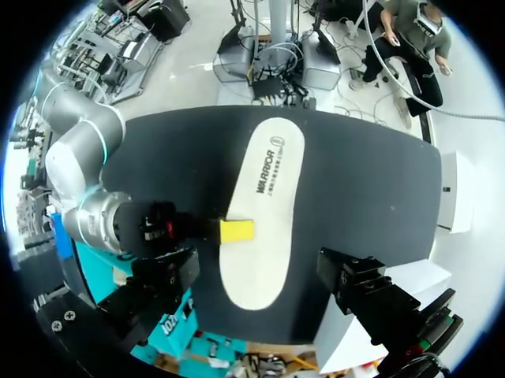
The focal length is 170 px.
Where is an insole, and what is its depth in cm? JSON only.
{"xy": [253, 265], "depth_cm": 18.5}
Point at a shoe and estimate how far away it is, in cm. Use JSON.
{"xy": [357, 84], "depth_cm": 95.4}
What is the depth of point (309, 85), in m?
0.907
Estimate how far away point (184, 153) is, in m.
0.367
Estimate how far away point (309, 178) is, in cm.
34.0
